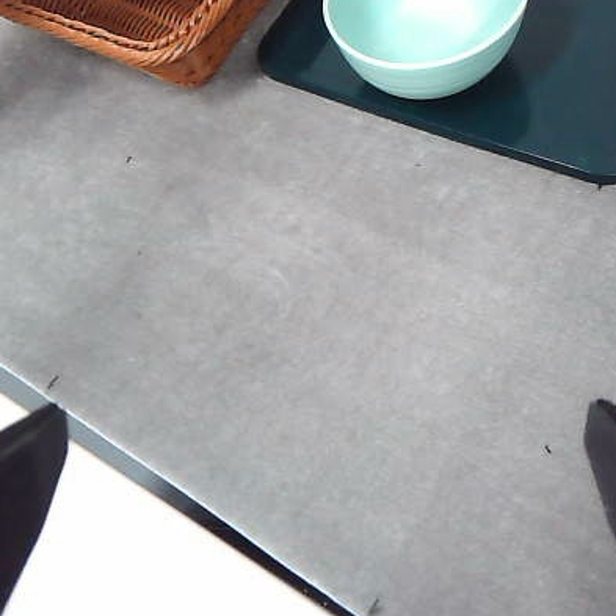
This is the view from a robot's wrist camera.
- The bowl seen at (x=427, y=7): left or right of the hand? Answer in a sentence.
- Aligning the TCP with the bowl requires a shift to the right.
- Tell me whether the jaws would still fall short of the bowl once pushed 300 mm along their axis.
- yes
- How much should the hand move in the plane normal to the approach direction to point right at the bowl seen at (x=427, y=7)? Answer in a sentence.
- To center the bowl seen at (x=427, y=7) on the tool axis, the gripper moves 67 mm right and 56 mm up.
